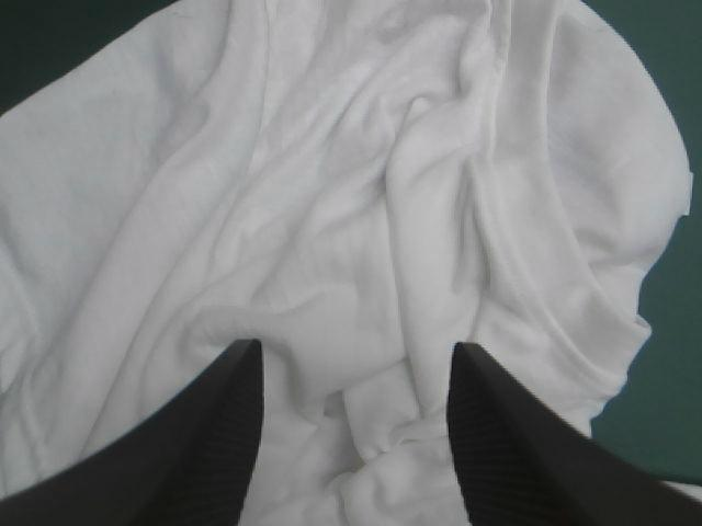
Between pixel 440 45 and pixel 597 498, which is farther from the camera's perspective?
pixel 440 45

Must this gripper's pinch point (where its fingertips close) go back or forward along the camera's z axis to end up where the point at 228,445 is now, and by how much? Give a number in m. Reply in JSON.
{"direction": "back", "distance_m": 0.028}

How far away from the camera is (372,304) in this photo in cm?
18.3

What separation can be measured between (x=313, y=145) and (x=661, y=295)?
5.37 inches

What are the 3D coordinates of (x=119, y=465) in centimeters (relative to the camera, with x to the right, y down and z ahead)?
(-3.0, 3.0, 7.2)

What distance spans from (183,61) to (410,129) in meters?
0.096

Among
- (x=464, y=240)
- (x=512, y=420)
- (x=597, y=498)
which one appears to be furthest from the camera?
(x=464, y=240)

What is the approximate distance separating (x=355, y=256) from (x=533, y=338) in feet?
0.215

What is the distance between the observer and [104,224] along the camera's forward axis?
0.704 feet

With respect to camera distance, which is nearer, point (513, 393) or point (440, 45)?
point (513, 393)

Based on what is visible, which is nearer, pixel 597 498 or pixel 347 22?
pixel 597 498

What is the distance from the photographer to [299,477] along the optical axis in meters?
0.182

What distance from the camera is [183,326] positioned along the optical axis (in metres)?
0.205

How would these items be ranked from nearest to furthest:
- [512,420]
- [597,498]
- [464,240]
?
[597,498], [512,420], [464,240]

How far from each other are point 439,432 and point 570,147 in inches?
4.18

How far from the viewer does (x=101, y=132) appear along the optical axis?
21.7 centimetres

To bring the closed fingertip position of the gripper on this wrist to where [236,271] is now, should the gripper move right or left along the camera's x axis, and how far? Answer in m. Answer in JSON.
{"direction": "left", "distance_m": 0.044}

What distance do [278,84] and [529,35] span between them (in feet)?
0.314

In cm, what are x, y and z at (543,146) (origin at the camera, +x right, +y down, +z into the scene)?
(6.6, -3.1, 18.5)

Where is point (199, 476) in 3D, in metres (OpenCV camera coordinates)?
(-0.021, 0.034, 0.077)

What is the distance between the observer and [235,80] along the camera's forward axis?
21.4cm

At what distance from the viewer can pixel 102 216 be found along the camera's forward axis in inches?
8.46

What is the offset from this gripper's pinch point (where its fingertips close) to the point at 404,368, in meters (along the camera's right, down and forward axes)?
(0.016, 0.011, 0.055)

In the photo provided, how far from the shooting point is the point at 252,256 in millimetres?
206

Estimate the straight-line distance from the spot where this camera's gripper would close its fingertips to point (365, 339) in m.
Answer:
0.060

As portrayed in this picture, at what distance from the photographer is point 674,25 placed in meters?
0.201

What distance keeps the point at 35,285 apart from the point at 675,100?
0.823 ft
